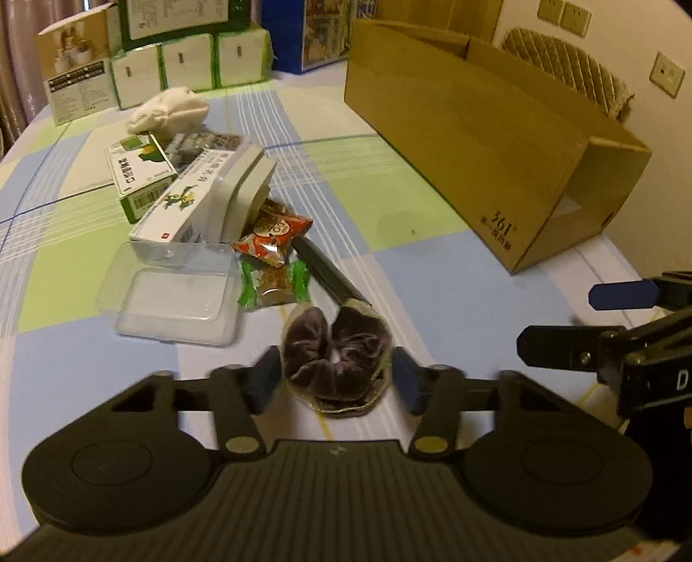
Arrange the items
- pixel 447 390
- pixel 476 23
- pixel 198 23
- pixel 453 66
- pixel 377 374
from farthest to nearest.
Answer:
1. pixel 476 23
2. pixel 198 23
3. pixel 453 66
4. pixel 377 374
5. pixel 447 390

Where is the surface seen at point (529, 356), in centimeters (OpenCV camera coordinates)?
(8.6, 3.7, 12.3)

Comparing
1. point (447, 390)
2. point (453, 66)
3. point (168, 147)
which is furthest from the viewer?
point (168, 147)

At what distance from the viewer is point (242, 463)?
5.4cm

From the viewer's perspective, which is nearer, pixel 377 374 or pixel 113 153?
pixel 377 374

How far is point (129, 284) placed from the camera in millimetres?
197

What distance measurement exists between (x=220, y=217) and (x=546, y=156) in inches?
8.56

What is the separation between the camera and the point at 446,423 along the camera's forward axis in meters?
0.068

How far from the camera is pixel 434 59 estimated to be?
0.227 metres

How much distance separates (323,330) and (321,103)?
0.369 metres

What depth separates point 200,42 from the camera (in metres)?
0.350

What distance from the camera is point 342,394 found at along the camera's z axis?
139 mm

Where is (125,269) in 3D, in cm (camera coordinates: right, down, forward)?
(-15.9, -0.4, 20.4)

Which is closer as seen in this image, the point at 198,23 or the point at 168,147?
the point at 168,147

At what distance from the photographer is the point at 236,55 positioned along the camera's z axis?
15.40 inches

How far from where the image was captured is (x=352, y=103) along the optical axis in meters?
0.392

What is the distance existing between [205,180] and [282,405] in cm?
18.2

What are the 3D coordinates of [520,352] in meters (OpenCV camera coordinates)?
(0.083, 0.035, 0.127)

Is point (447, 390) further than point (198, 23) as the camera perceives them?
No

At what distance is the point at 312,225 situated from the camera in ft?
0.819

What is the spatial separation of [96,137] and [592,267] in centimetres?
62.8

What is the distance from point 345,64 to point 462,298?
1.809ft

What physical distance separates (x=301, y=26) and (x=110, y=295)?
48.2 centimetres
